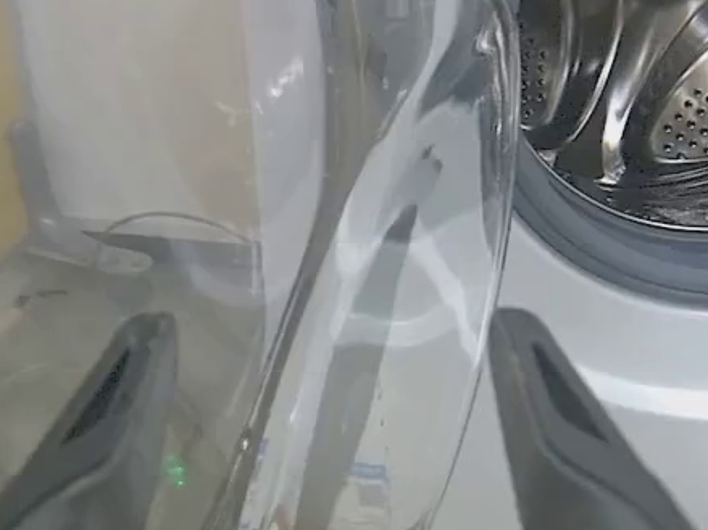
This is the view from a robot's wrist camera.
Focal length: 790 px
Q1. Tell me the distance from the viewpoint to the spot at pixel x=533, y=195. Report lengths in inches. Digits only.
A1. 20.1

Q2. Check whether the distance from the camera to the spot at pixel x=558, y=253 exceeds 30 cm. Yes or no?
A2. Yes

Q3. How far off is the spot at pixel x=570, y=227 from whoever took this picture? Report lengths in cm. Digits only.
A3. 51.8

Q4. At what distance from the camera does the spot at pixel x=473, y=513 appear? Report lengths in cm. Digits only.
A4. 63.4

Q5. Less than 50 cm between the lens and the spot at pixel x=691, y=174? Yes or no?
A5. No

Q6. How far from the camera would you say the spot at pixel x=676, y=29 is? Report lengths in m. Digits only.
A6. 0.789

